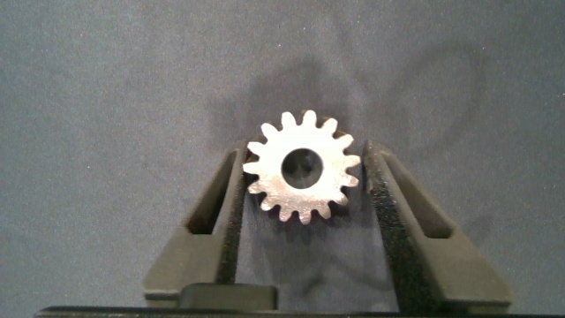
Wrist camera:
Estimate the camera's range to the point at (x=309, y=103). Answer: 126mm, roughly.
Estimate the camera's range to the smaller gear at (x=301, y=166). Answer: 126mm, roughly.
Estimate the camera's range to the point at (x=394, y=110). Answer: 127mm, roughly.
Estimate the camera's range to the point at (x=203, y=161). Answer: 129mm, roughly.
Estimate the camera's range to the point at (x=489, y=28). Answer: 121mm, roughly.
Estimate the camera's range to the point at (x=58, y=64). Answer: 122mm, roughly.
